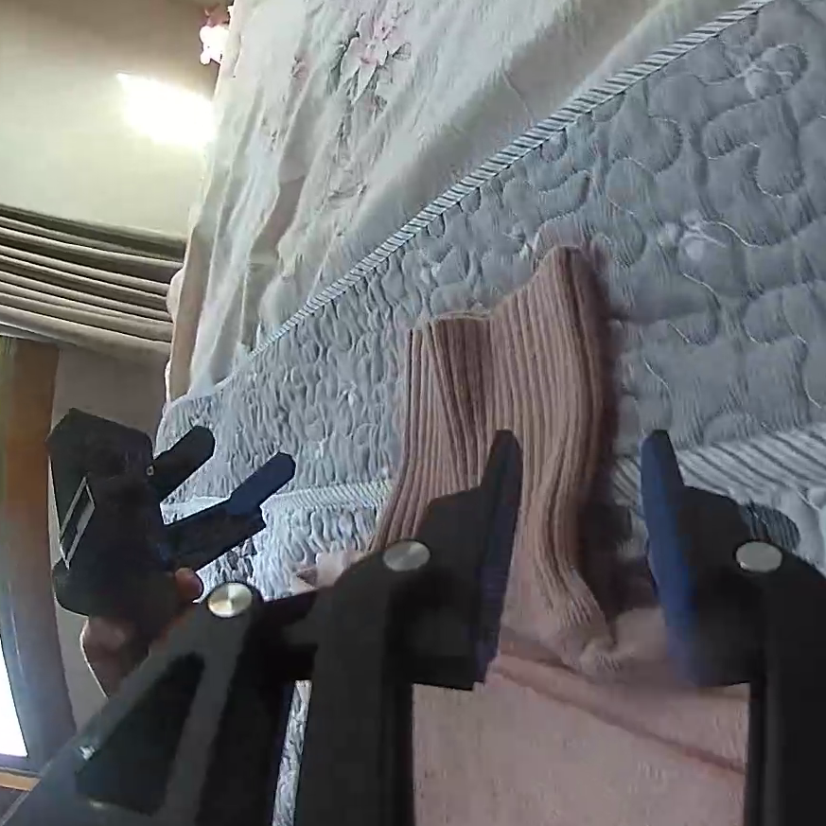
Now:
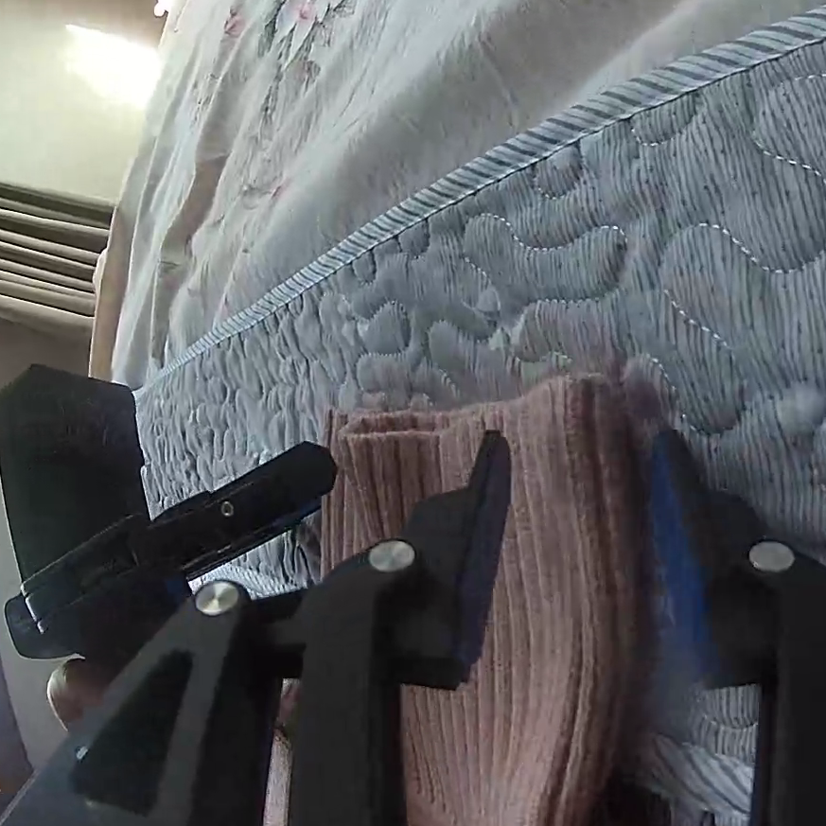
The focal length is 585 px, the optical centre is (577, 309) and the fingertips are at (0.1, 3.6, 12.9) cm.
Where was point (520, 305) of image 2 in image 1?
[536, 226]
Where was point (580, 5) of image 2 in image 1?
[563, 52]
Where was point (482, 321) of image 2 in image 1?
[515, 241]
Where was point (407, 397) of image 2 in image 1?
[468, 308]
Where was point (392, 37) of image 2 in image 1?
[443, 76]
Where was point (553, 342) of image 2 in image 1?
[554, 240]
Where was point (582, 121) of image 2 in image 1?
[566, 116]
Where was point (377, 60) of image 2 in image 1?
[434, 92]
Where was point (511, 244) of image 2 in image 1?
[530, 192]
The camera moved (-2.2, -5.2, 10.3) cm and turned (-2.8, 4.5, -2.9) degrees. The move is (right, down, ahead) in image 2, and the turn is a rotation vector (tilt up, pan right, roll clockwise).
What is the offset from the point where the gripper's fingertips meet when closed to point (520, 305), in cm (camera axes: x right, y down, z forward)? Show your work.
Match in image 1: (536, 226)
Lens distortion: small
With the camera's turn undone = (536, 226) rotated by (2.8, -4.5, 2.9) degrees = (494, 193)
Shift in y = 193 − 305 = -112 px
Pixels from centre = 193 − 309 = -116 px
Depth = (focal length × move down − pixels from centre × move ahead) ÷ shift = (585 × (-5.2) − (-116) × 10.3) ÷ (-112) = (-3042 − (-1194.8)) ÷ (-112) = -1847.2 ÷ (-112) = 16.5 cm
Right of the camera = (x − centre x) × depth ÷ focal length = (520 − 577) × 16.5 ÷ 585 = -1.6 cm
Down from the camera = (y − centre y) × depth ÷ focal length = (305 − 309) × 16.5 ÷ 585 = -0.1 cm
Offset = (right, down, depth) − fingertips = (-1.6, -0.1, 16.5) − (0.1, 3.6, 12.9) = (-1.7, -3.7, 3.6) cm
Would the fingertips close on that exact spot? no
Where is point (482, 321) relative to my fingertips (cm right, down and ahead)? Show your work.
Match in image 1: (515, 241)
Lens distortion: small
With the camera's turn undone = (515, 241) rotated by (2.8, -4.5, 2.9) degrees = (472, 207)
Shift in y = 207 − 321 = -114 px
Pixels from centre = 207 − 309 = -102 px
Depth = (focal length × move down − pixels from centre × move ahead) ÷ shift = (585 × (-5.2) − (-102) × 10.3) ÷ (-114) = (-3042 − (-1050.6)) ÷ (-114) = -1991.4 ÷ (-114) = 17.5 cm
Right of the camera = (x − centre x) × depth ÷ focal length = (482 − 577) × 17.5 ÷ 585 = -2.8 cm
Down from the camera = (y − centre y) × depth ÷ focal length = (321 − 309) × 17.5 ÷ 585 = 0.4 cm
Offset = (right, down, depth) − fingertips = (-2.8, 0.4, 17.5) − (0.1, 3.6, 12.9) = (-2.9, -3.2, 4.6) cm
Would the fingertips close on that exact spot? no
